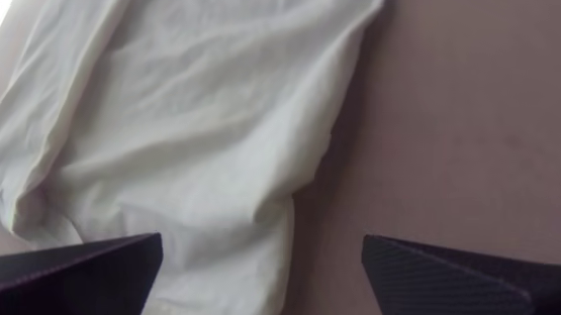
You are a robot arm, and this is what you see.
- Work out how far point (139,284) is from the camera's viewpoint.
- Around 3.5 in.
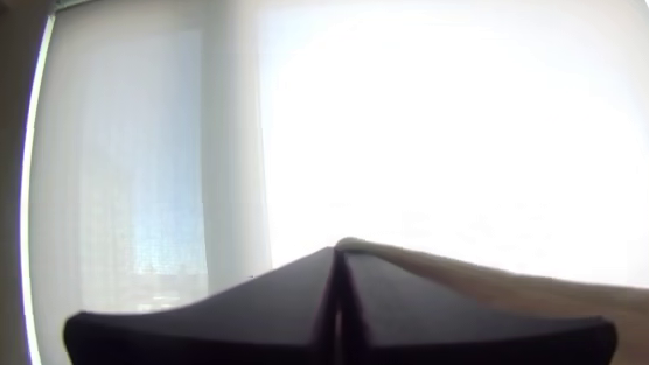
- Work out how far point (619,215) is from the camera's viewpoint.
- Around 31.3 in.
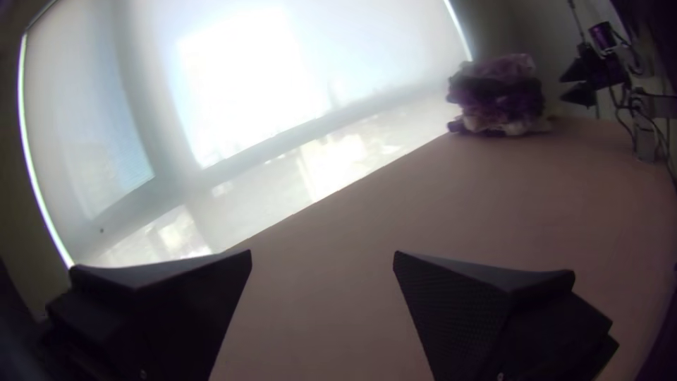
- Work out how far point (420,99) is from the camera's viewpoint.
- Around 33.4 in.
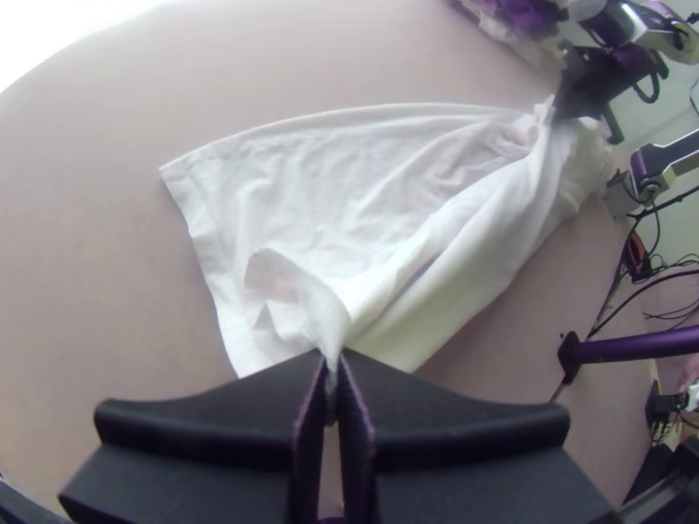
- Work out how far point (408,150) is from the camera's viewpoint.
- Around 13.0 in.
